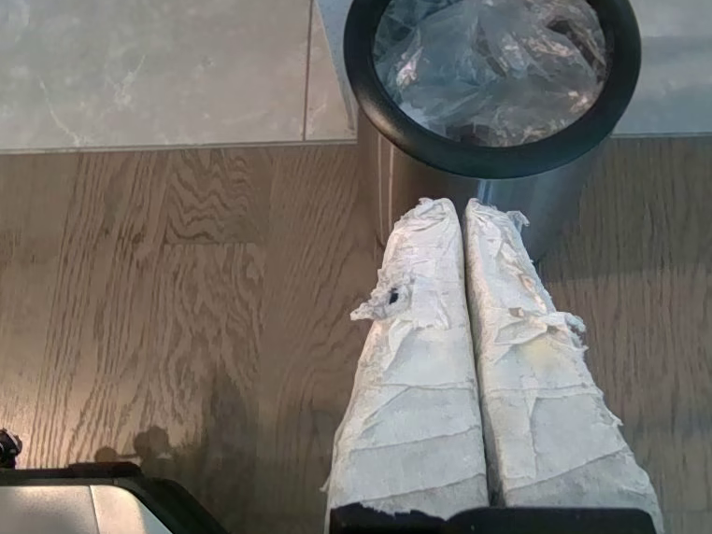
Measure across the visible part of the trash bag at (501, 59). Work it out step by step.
Actual size: about 16.9 cm
Opposite edges: (383, 18), (598, 93)
Apparent size = sqrt((598 - 383)^2 + (93 - 18)^2) = 228 px
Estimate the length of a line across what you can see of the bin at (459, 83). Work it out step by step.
Actual size: about 19.8 cm
Opposite edges: (347, 72), (629, 101)
Apparent size = sqrt((629 - 347)^2 + (101 - 72)^2) = 283 px
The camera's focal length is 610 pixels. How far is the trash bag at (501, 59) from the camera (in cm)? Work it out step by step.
Distance = focal length * actual size / apparent size = 610 * 16.9 / 228 = 45.2 cm
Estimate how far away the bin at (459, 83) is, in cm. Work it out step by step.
Distance = focal length * actual size / apparent size = 610 * 19.8 / 283 = 42.7 cm
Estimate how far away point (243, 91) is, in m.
0.81
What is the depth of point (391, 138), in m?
0.42
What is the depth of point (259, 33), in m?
0.83
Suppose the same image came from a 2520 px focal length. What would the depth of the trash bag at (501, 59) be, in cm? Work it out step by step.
Distance = focal length * actual size / apparent size = 2520 * 16.9 / 228 = 186.8 cm
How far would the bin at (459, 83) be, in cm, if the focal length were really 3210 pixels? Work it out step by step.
Distance = focal length * actual size / apparent size = 3210 * 19.8 / 283 = 224.6 cm
